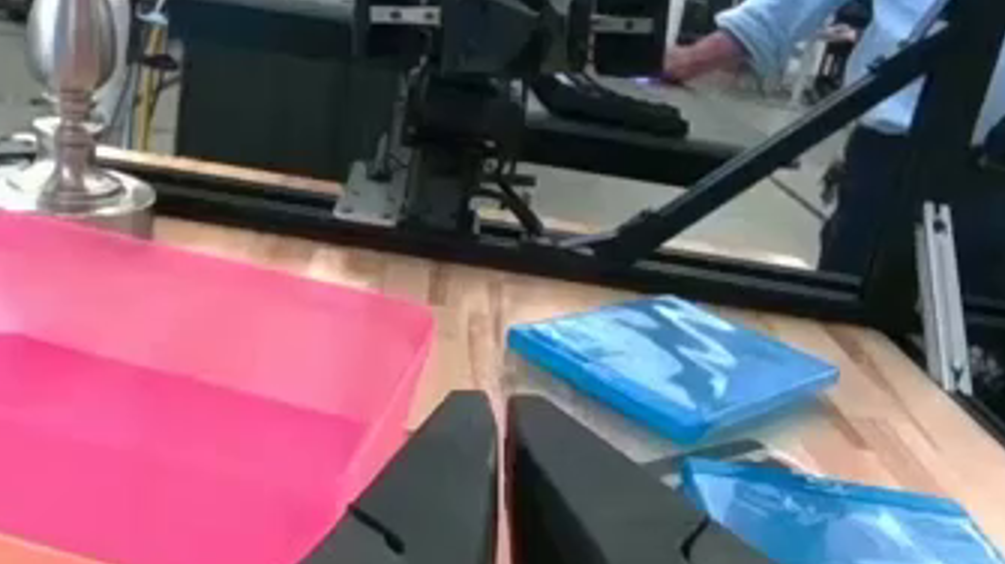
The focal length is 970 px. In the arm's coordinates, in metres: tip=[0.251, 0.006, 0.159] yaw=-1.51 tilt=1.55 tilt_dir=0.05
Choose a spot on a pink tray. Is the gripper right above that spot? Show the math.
Pink tray: at (91, 328)
Going straight down, the gripper lands: below the picture
Gap right in the picture ~ -0.142 m
Gap up in the picture ~ 0.328 m
Picture right, in the arm's axes = (cos(yaw), sin(yaw)) = (cos(-1.51), sin(-1.51)) = (0.061, -0.998)
Picture up, in the arm's axes = (-sin(yaw), cos(yaw)) = (0.998, 0.061)
Move = gap right * picture right + gap up * picture up = -0.142 * (0.061, -0.998) + 0.328 * (0.998, 0.061) = (0.319, 0.162) m
New position = tip + move = (0.251, 0.006) + (0.319, 0.162) = (0.570, 0.168) m
Distance to move = sqrt(0.319**2 + 0.162**2) = 0.358 m
Lined up (within 0.02 m)? 0.358 >= 0.02, so no
